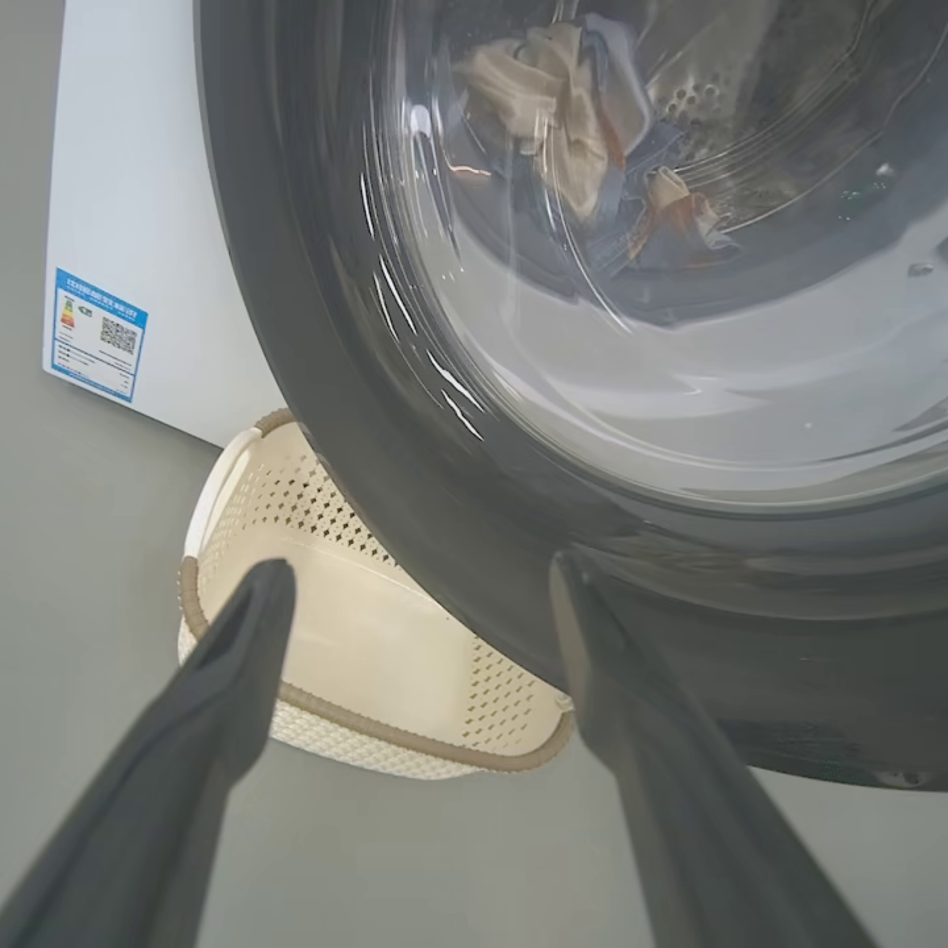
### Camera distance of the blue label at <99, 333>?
0.478 m, roughly.

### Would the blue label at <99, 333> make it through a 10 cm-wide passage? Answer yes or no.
Yes.

